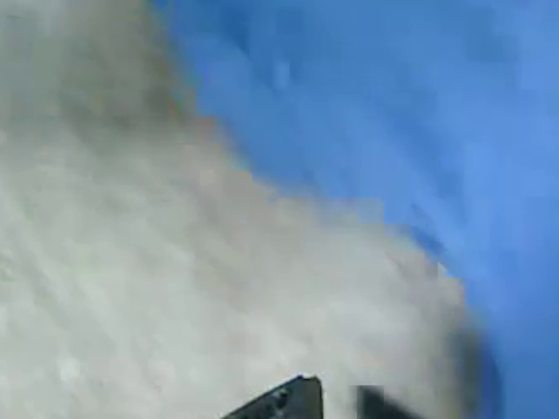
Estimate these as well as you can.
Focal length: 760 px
Q1. What's the distance between the spot at column 436, row 76 and the spot at column 470, row 192? I need it in mm. No need to be exact.
A1. 27

Q2. In terms of distance from the camera, does the spot at column 120, row 406 exceed the spot at column 436, row 76?
A2. Yes

Q3. Next, the distance between the spot at column 184, row 5 and the spot at column 120, row 406. I need it in mm. No need to be exact.
A3. 97

Q4. Tell me the distance from the viewpoint to the spot at column 394, row 73. I need it in mm. No need to be exact.
A4. 162

Q5. From the camera, how far is the spot at column 307, row 291? I need it in mm. No need to be exact.
A5. 178

Q6. How far from the camera would you say the spot at column 347, row 364 is? I need it in mm. No need to be exact.
A6. 183

